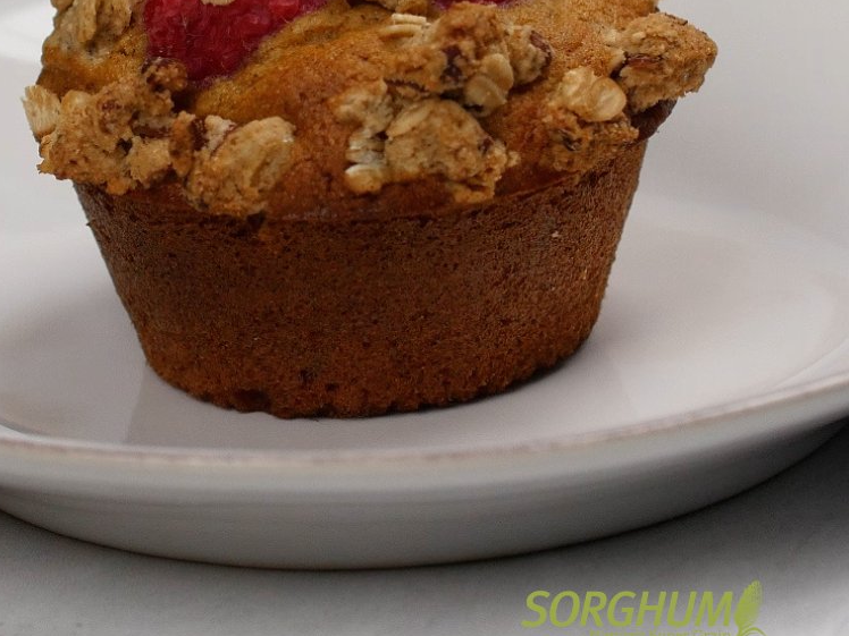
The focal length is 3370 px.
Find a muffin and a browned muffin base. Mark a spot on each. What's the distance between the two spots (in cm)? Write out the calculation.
Muffin: at (358, 116), depth ≈ 38.2 cm
Browned muffin base: at (362, 293), depth ≈ 39.5 cm
Gap across the image ≈ 2.1 cm
Depth gap = 39.5 - 38.2 = 1.3 cm
Distance = √(gap across the image² + depth gap²) = √(2.1² + 1.3²) = 2.5 cm
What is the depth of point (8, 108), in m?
0.470
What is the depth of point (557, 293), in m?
0.403
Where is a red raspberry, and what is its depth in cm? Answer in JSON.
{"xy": [237, 19], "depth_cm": 39.2}
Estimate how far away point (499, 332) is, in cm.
40.1
